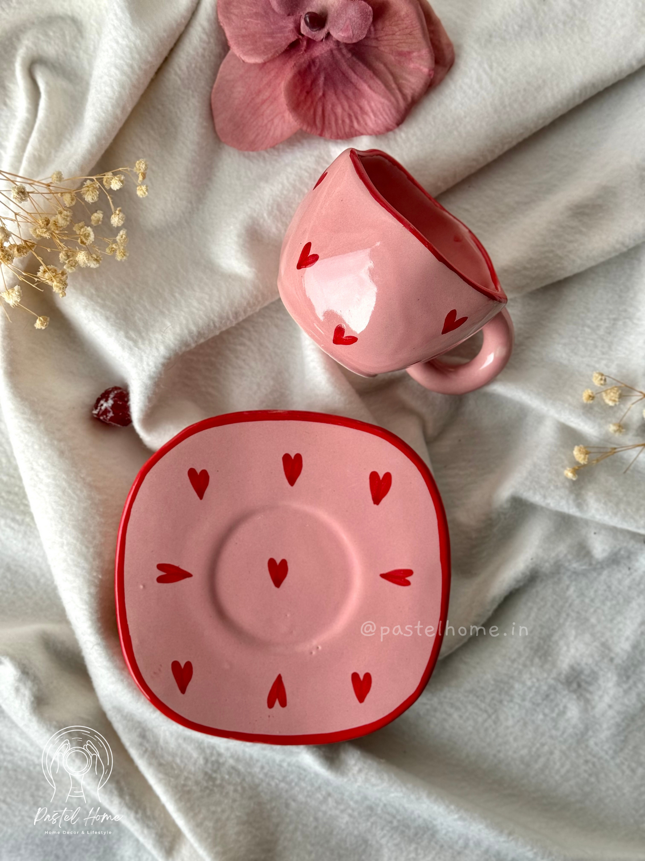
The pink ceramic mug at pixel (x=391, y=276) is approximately 4.3 inches in width.
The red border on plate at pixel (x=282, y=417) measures 6.1 inches across.
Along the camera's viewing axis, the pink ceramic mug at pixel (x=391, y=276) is 13.7 inches out.
